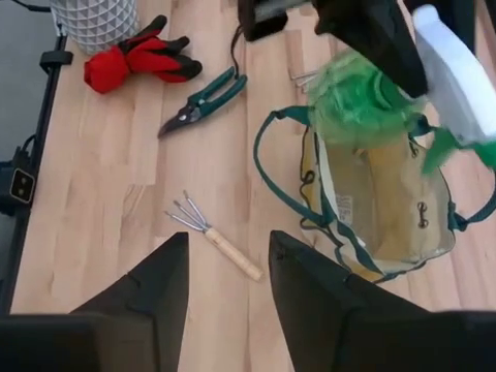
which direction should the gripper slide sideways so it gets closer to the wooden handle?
right
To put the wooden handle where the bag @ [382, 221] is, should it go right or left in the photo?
right
